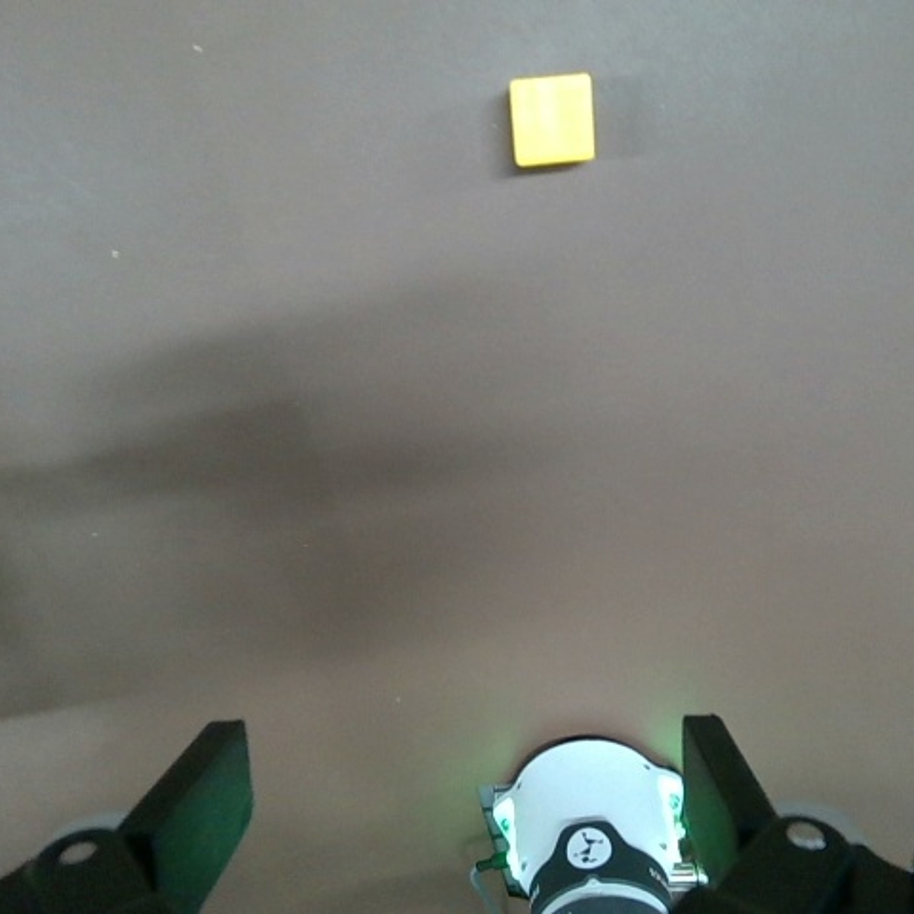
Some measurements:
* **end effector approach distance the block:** 33 cm.
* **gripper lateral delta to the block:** Right: 4 cm.
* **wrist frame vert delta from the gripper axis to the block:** Up: 24 cm.
